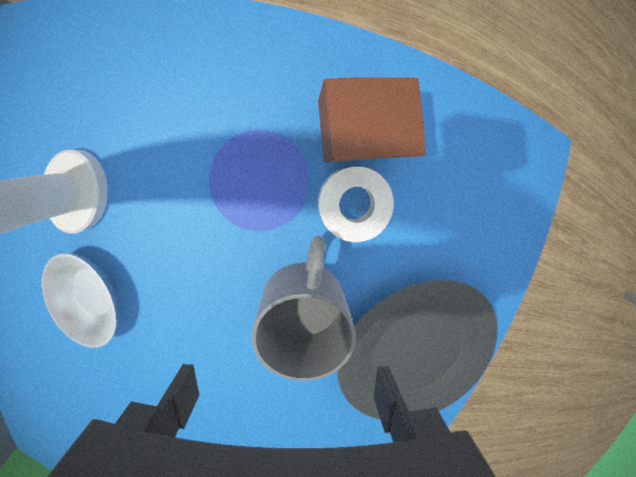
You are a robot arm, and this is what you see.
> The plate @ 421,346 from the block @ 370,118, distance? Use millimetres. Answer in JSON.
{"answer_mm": 255}
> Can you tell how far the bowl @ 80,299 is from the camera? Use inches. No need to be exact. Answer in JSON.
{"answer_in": 11}
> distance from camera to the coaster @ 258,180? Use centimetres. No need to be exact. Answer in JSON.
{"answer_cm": 27}
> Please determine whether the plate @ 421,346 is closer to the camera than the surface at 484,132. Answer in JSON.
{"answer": false}
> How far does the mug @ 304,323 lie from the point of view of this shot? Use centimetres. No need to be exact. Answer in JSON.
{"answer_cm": 31}
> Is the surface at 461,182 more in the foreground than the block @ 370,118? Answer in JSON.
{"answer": false}
